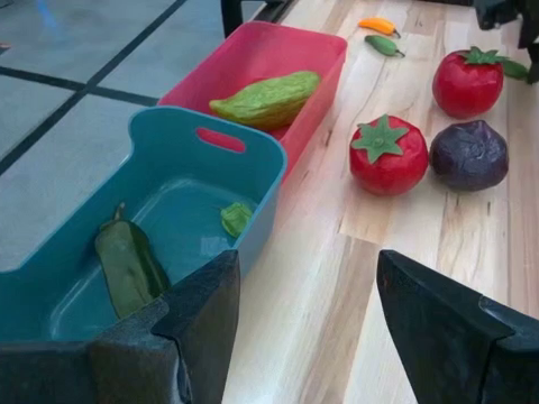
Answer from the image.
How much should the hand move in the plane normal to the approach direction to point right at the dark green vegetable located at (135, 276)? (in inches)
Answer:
4.3 to the left, 3.1 down
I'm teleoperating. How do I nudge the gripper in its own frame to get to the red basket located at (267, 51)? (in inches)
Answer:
0.8 to the left, 3.2 up, 14.6 forward
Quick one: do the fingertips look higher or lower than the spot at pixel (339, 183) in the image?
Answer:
lower
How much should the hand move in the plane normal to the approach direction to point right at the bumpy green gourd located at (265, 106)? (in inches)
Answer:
0.8 to the left, 1.0 up
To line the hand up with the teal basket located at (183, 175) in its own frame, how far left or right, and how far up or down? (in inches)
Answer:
3.9 to the left, 1.4 down
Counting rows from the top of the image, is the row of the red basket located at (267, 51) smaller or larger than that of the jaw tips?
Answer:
smaller
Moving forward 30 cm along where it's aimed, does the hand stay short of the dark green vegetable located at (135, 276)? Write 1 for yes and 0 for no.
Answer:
0
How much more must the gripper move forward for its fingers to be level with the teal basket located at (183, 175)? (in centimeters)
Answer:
23.6
